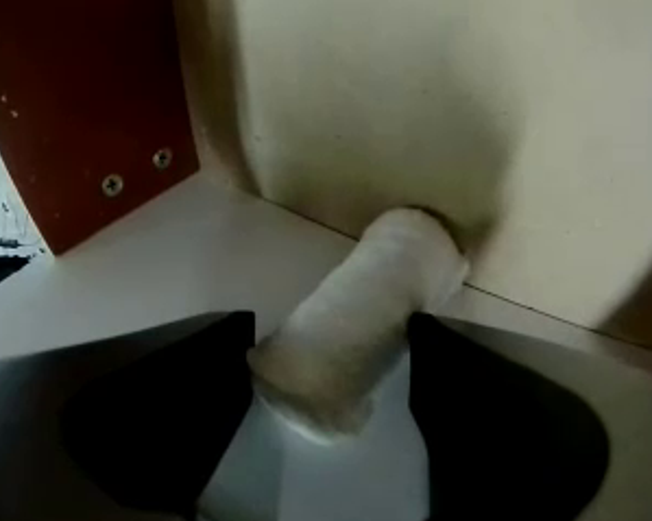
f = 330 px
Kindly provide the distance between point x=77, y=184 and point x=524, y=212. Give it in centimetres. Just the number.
19.6
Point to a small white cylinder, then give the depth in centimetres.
x=367, y=306, 10.6cm
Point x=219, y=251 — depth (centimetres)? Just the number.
16.0
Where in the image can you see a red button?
not in this picture
